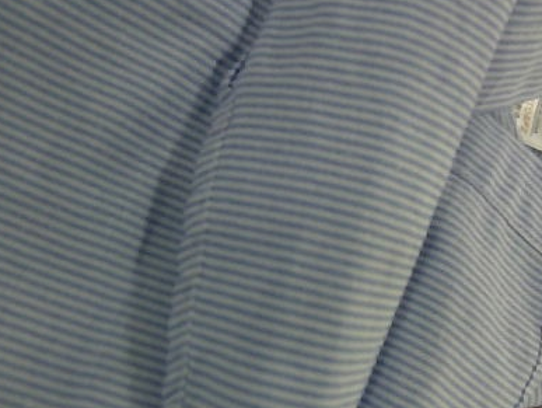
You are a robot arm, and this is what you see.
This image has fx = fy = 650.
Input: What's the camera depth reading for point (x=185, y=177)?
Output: 16.1 cm
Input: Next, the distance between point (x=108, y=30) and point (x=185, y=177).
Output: 3.9 cm
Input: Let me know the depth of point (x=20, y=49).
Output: 14.5 cm
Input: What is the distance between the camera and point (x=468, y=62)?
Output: 16.0 cm
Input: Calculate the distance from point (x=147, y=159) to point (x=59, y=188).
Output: 2.2 cm
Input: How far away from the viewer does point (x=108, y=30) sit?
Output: 15.3 cm
